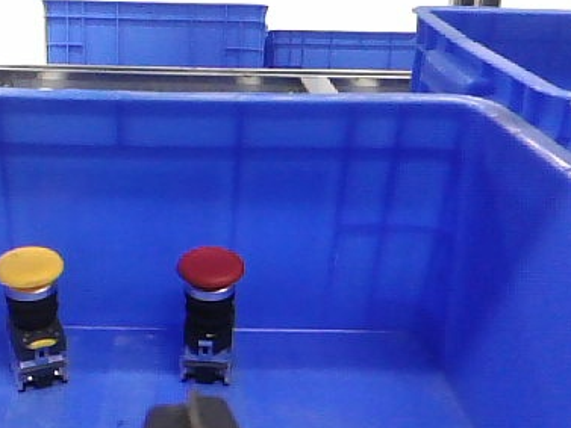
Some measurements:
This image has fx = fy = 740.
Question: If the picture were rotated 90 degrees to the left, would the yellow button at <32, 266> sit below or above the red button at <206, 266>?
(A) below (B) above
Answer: A

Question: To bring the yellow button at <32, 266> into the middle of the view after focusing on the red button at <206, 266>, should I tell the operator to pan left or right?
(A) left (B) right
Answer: A

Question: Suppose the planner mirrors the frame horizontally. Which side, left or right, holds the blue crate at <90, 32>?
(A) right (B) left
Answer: A

